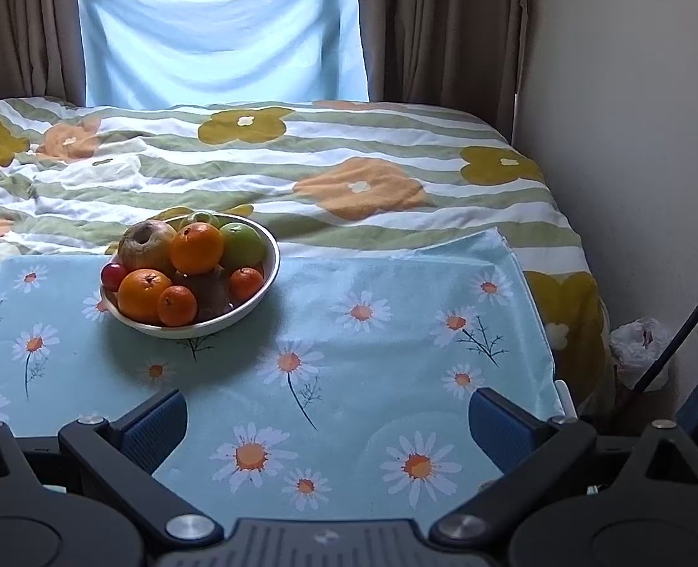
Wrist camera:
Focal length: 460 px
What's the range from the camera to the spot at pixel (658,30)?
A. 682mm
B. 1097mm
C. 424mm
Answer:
A
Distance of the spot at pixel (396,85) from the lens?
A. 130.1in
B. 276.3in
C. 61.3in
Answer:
C
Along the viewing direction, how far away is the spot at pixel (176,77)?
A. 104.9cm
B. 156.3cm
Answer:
B
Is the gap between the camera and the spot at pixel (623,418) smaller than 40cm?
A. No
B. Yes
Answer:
A
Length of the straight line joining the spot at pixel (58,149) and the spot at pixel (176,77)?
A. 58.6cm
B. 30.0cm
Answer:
A
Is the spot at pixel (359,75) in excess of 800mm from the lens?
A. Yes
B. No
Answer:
A
